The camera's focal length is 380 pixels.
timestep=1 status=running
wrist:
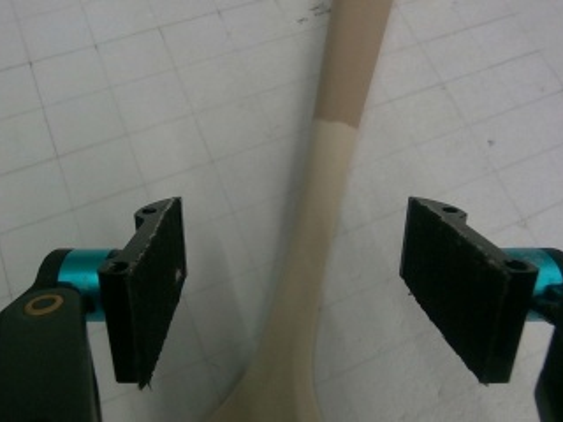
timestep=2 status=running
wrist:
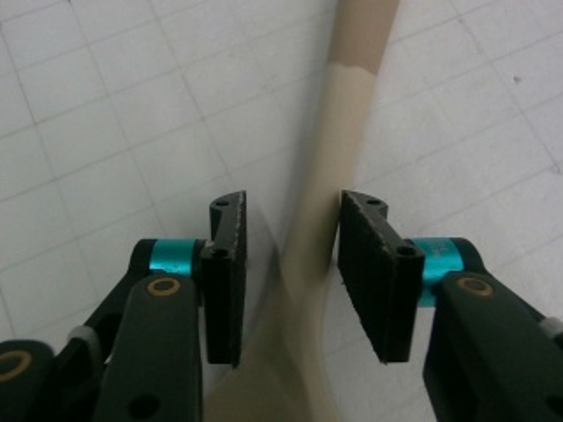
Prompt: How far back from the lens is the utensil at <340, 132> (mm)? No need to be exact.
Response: 118

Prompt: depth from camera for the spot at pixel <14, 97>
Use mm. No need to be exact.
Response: 113

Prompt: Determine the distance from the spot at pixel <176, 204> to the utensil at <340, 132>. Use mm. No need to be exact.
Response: 54

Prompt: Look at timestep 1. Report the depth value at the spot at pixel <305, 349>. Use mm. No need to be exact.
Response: 117

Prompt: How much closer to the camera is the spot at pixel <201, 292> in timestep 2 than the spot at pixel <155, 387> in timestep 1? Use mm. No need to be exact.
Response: 33

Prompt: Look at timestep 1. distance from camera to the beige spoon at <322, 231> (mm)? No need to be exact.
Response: 128

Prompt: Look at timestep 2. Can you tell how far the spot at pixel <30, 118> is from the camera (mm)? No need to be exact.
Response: 112

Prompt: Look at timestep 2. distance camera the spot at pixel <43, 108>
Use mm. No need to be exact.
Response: 113

